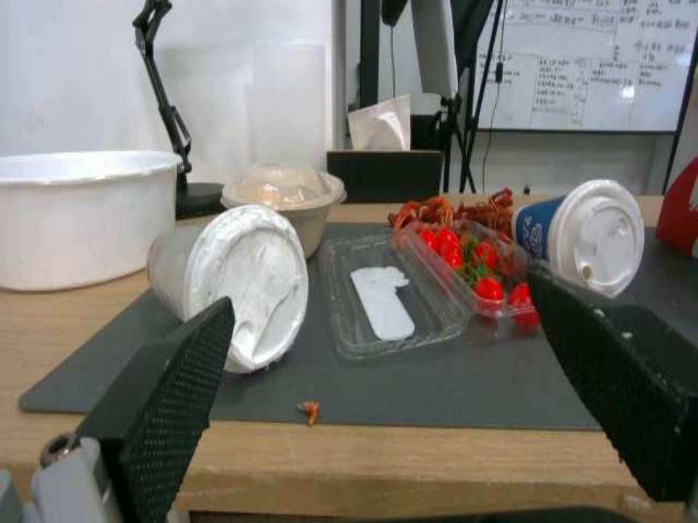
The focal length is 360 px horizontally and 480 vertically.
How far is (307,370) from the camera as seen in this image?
9.77 inches

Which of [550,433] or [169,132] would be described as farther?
[169,132]

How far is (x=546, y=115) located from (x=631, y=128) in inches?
24.92

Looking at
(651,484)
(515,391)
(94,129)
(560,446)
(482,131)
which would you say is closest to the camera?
(651,484)

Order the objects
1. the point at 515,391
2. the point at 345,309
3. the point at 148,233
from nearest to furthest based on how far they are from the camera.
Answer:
the point at 515,391, the point at 345,309, the point at 148,233

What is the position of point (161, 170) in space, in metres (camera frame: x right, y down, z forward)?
(-0.209, -0.079, 0.396)

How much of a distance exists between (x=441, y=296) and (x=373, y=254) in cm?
12.3

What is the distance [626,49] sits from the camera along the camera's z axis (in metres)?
2.308

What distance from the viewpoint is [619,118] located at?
2449 mm

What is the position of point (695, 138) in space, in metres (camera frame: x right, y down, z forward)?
(2.456, -0.669, 2.477)

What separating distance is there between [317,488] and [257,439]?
0.042 meters

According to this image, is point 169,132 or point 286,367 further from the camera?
point 169,132

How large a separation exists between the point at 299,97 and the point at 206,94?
0.699 ft

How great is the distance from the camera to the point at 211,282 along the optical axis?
211mm

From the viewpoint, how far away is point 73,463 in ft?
0.203

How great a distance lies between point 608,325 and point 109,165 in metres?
0.596

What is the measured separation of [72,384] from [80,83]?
2.407ft

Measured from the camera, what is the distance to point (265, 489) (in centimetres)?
17.6

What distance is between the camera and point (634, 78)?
2362mm

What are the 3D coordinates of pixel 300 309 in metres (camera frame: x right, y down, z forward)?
(-0.033, 0.024, 0.252)

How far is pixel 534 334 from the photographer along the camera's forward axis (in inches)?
11.27

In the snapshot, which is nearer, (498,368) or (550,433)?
(550,433)

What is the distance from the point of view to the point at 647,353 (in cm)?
7.4
